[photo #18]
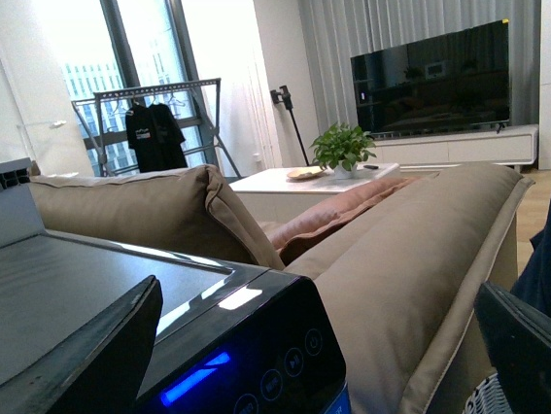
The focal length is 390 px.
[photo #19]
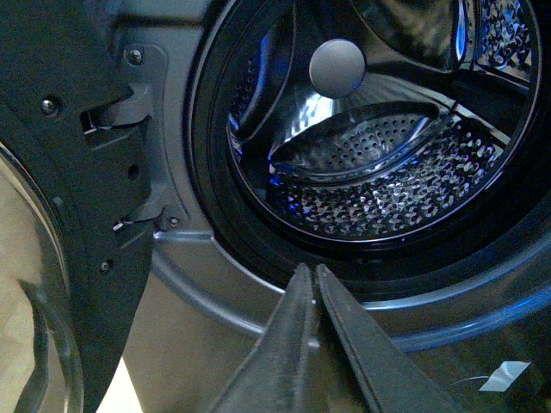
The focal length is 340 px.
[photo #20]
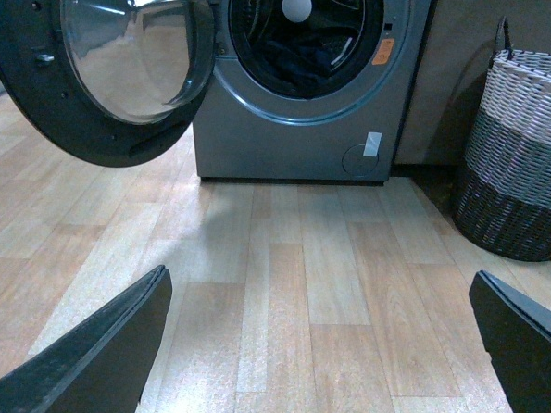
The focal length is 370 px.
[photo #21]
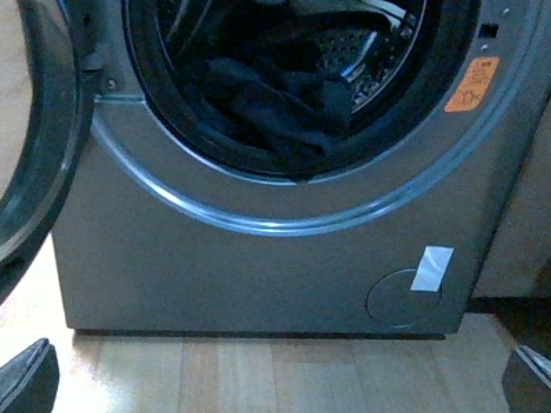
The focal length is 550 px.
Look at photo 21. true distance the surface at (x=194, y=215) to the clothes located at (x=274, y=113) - 6.9 inches
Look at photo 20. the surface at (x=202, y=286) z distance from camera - 32.2 inches
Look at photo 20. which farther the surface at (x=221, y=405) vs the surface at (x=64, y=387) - the surface at (x=221, y=405)
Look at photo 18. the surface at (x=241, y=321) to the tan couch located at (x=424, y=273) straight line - 17.3 inches
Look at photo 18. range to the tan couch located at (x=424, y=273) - 23.0 inches
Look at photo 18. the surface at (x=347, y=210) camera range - 40.6 inches
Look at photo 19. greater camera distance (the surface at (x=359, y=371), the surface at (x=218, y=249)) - the surface at (x=218, y=249)
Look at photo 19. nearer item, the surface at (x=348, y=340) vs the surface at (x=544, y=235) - the surface at (x=348, y=340)
